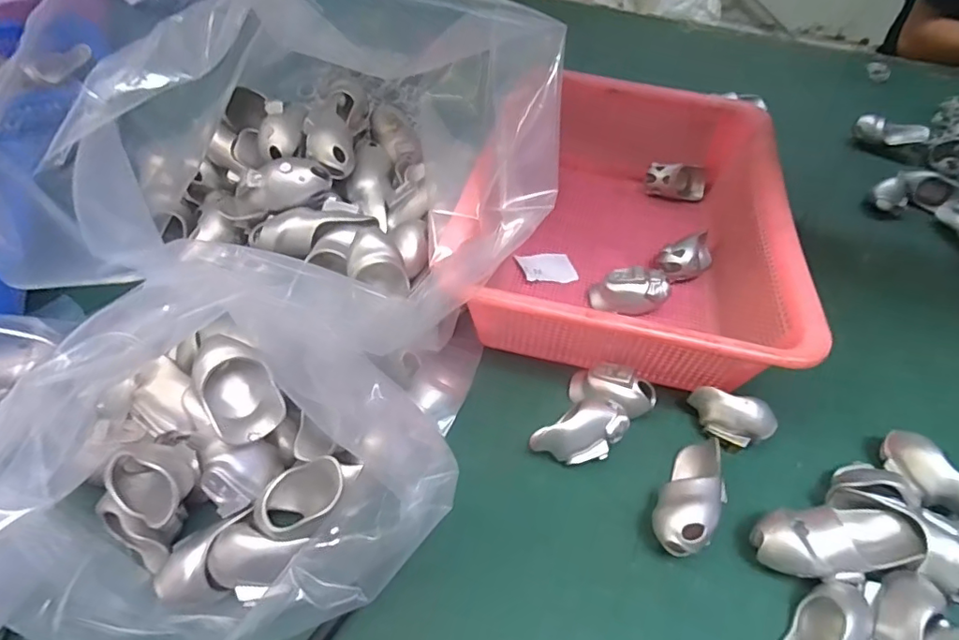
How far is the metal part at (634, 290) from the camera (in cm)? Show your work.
Opposite edges: (593, 285), (669, 297)
Actual span ≈ 6.3 cm
Apparent span = sqrt((669 - 593)^2 + (297 - 285)^2) = 77 px
Focal length ≈ 560 px
Distance = focal length * actual span / apparent span = 560 * 6.3 / 77 = 45.8 cm
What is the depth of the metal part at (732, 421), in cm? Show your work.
Opposite edges: (686, 399), (776, 429)
Actual span ≈ 6.7 cm
Apparent span = sqrt((776 - 686)^2 + (429 - 399)^2) = 95 px
Distance = focal length * actual span / apparent span = 560 * 6.7 / 95 = 39.5 cm
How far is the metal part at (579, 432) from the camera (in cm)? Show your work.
Opposite edges: (533, 452), (609, 400)
Actual span ≈ 6.0 cm
Apparent span = sqrt((609 - 533)^2 + (452 - 400)^2) = 92 px
Distance = focal length * actual span / apparent span = 560 * 6.0 / 92 = 36.5 cm
